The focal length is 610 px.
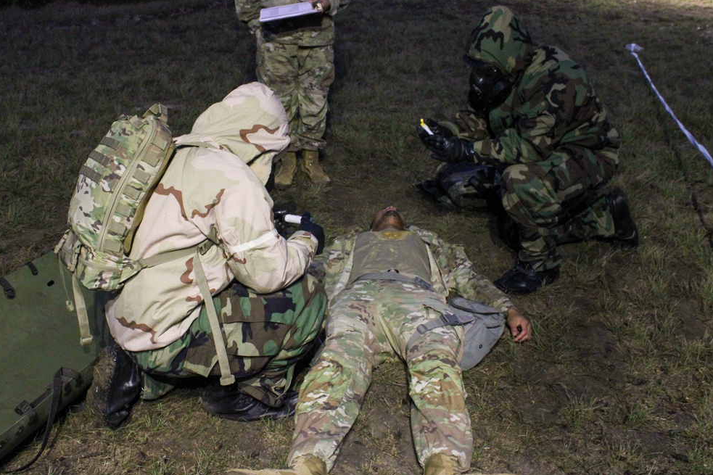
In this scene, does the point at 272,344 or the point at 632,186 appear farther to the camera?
the point at 632,186

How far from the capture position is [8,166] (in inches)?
206

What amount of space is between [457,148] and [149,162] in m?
2.32

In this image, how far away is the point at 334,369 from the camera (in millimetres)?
2950

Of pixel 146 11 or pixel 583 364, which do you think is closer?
pixel 583 364

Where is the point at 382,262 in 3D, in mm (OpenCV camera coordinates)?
(164, 159, 3821)

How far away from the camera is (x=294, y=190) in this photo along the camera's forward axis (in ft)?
17.3

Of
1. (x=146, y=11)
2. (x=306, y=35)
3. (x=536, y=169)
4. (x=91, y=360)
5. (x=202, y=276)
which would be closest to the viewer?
(x=202, y=276)

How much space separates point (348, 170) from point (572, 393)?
3.00 meters

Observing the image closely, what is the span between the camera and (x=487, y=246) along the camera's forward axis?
4575mm

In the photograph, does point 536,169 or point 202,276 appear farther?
point 536,169

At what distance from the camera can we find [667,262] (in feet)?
13.9

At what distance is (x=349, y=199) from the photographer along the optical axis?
516cm

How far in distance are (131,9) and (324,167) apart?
839 cm

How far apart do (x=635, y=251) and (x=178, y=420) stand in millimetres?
3314

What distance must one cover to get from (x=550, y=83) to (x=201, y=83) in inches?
195

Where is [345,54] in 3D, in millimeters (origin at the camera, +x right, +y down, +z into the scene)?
(-156, -2628, 8765)

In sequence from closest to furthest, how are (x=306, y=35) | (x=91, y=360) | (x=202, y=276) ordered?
(x=202, y=276) < (x=91, y=360) < (x=306, y=35)

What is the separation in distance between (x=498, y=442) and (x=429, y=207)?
2424mm

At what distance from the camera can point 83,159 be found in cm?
546

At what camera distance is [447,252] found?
4.09m

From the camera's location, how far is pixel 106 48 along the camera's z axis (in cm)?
916

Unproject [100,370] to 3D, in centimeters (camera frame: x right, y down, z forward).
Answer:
(-121, 63, 287)
